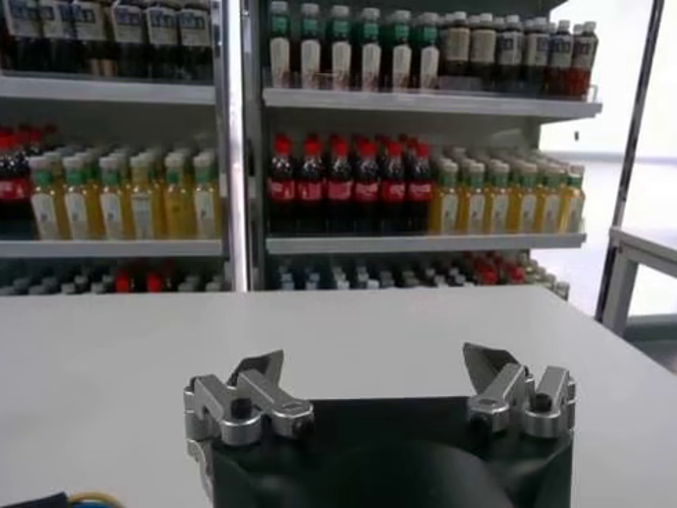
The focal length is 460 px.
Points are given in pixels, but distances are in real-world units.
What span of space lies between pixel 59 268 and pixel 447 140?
1245 millimetres

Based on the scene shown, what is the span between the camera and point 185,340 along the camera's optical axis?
50.6 centimetres

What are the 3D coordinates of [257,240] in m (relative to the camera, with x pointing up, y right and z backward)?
(0.031, -0.195, -1.119)

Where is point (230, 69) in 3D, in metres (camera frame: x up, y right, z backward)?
(0.372, -0.216, -0.941)

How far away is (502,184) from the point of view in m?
1.194

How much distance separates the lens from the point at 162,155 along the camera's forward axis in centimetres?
119.5

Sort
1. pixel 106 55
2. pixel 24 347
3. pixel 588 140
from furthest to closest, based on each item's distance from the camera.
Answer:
pixel 588 140
pixel 106 55
pixel 24 347

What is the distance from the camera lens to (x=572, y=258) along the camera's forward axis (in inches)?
73.74

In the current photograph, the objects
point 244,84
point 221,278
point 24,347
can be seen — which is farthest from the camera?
point 221,278

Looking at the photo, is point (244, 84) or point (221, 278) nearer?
point (244, 84)

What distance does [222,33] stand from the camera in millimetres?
925

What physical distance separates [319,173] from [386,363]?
760 mm

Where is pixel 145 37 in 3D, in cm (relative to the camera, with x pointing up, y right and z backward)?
(49.1, -43.9, -106.9)

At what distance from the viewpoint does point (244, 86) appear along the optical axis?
0.967 metres

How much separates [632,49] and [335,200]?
4.487ft

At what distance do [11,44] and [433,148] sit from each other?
1117 mm

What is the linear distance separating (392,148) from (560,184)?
0.476 m

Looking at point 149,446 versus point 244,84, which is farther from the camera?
point 244,84

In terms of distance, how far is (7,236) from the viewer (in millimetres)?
1113

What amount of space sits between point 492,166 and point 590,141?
827mm

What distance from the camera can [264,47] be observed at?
42.24 inches

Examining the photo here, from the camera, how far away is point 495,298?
632 mm
